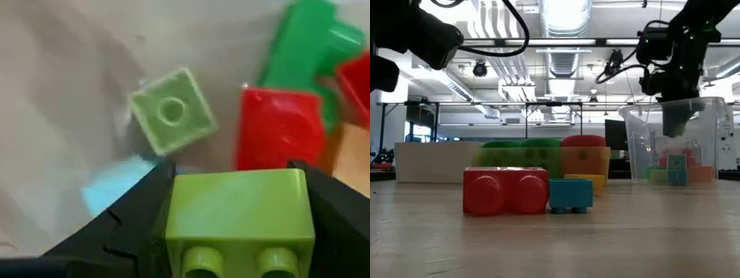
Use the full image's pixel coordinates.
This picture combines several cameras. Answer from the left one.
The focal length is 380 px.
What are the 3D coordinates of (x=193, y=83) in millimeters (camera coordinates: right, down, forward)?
(4, -26, 176)

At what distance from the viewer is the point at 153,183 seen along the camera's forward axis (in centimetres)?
8.9

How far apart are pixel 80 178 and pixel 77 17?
0.087m

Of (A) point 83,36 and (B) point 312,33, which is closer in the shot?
(B) point 312,33

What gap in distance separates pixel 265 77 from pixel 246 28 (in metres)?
0.040

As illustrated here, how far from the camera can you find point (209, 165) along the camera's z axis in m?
0.206

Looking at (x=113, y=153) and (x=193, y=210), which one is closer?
(x=193, y=210)

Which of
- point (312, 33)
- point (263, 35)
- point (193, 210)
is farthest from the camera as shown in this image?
point (263, 35)

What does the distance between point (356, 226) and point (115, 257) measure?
0.139ft

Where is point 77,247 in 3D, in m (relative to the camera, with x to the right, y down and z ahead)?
(-0.017, 0.017, 0.062)

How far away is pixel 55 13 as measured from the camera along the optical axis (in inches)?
7.93

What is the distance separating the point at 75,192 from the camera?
213 millimetres

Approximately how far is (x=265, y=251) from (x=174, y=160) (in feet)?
0.434

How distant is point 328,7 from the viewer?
161 mm

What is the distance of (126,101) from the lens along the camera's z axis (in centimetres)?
20.5

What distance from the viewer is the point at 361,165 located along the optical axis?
16.8 cm

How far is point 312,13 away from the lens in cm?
16.1
